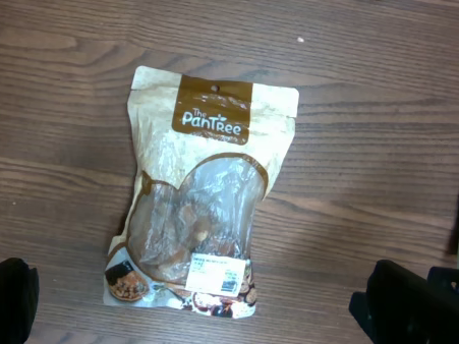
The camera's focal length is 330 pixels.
### What's the along-axis gap between the gripper tips and the white barcode label? (in centimeters) Digits only.
15.1

### How far must I translate sideways so my jaws align with the white barcode label? (in centimeters)
right 2.0

### Compute the distance between the fingertips and the brown snack bag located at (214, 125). (in centimeters) Digits only.
21.3

